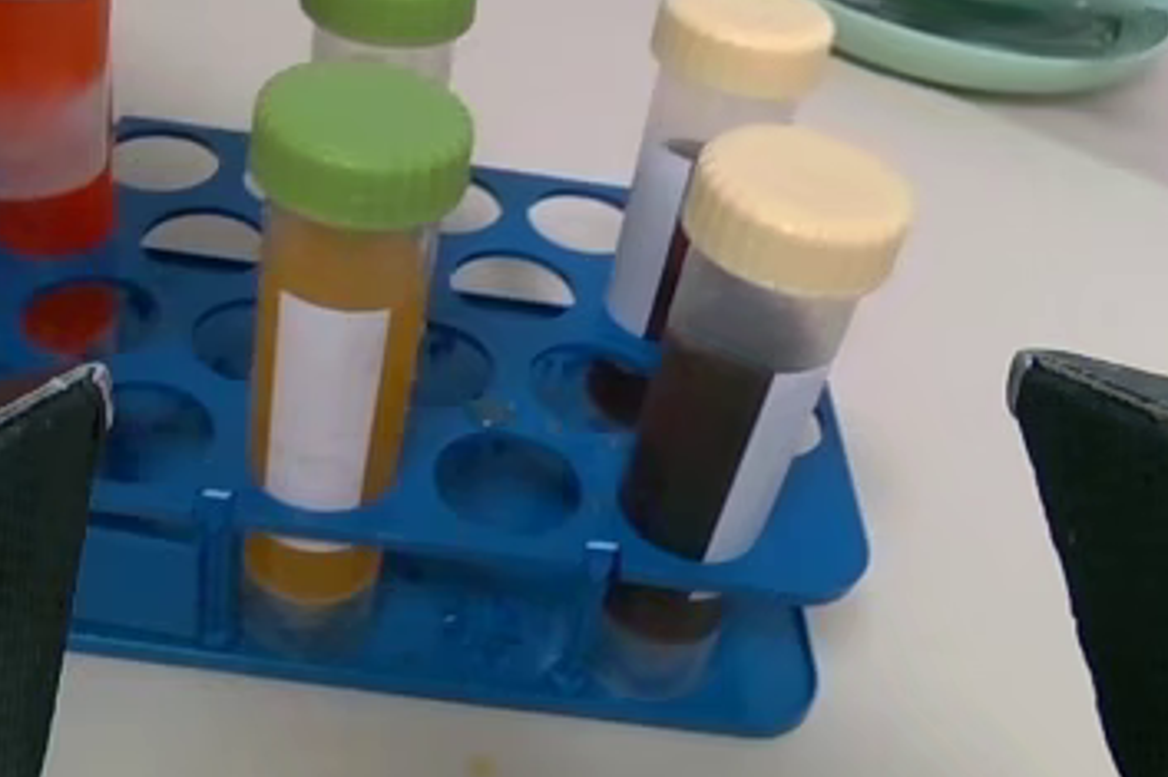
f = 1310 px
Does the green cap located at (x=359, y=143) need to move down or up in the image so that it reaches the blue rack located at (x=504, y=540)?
down
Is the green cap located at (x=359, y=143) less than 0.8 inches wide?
no
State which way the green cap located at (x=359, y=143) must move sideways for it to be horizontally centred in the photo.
right
